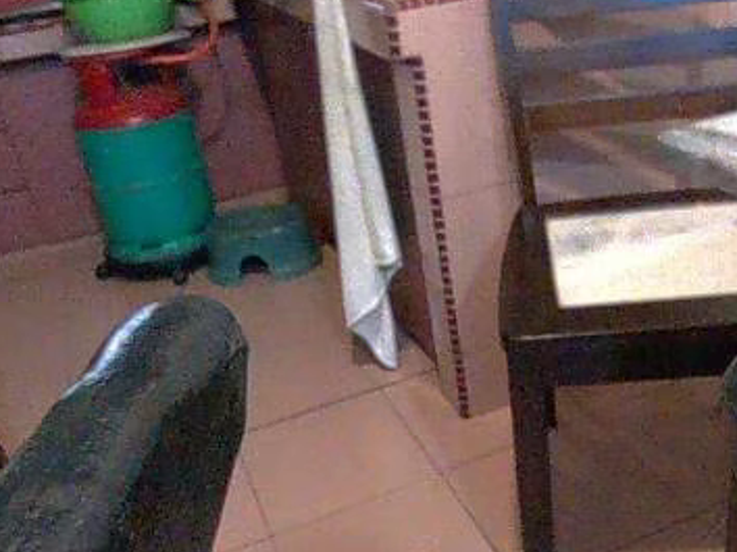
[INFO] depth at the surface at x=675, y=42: 112.1 centimetres.
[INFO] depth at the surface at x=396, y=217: 143.9 centimetres.
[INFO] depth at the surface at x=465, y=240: 128.4 centimetres.
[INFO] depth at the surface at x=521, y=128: 115.2 centimetres.
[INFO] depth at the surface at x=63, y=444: 7.0 centimetres.
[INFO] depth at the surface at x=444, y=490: 129.3 centimetres.
